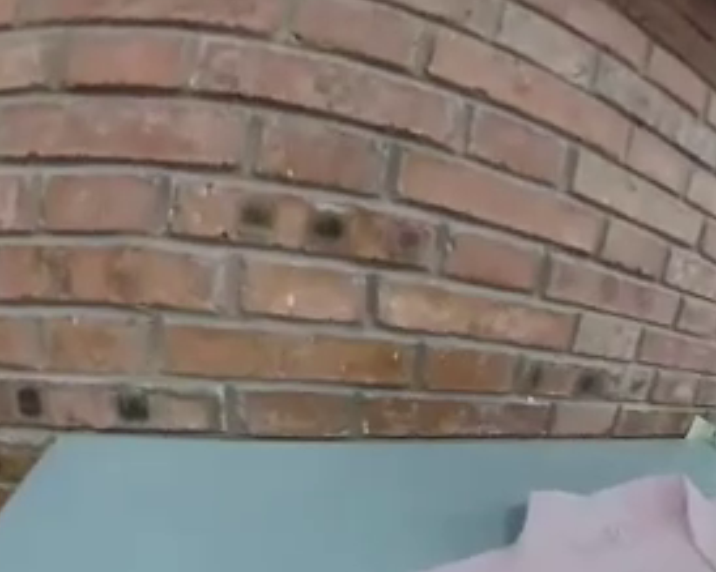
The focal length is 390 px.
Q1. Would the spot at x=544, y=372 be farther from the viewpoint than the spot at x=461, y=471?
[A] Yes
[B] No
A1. [A]

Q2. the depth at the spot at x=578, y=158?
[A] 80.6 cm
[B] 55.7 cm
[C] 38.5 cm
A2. [C]

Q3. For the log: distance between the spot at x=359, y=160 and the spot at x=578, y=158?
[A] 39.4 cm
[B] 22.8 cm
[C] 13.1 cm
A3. [B]

